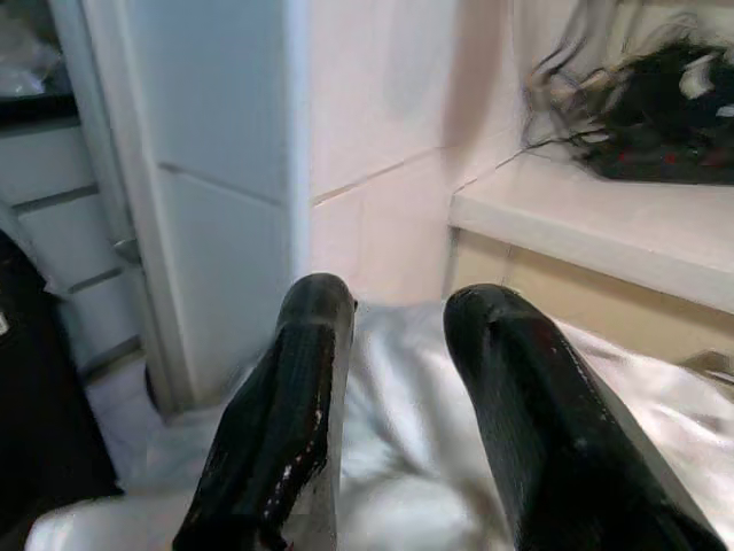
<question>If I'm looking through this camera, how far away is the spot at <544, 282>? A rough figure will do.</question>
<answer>45 cm</answer>
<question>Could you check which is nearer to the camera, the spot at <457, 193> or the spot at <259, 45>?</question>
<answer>the spot at <259, 45></answer>
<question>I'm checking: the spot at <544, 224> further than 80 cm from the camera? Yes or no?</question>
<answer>no</answer>
